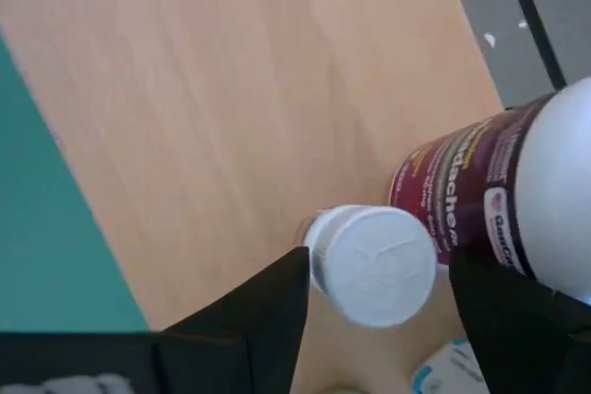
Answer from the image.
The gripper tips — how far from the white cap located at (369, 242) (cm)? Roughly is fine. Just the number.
2
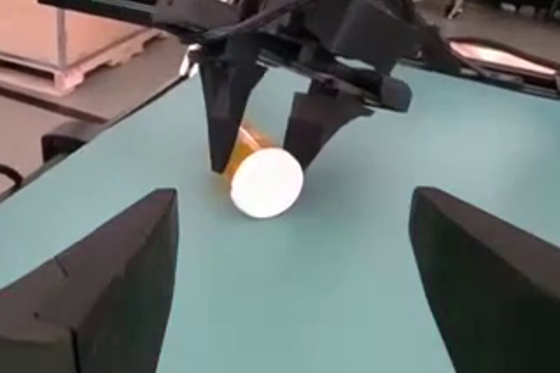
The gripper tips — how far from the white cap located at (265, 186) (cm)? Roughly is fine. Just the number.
24
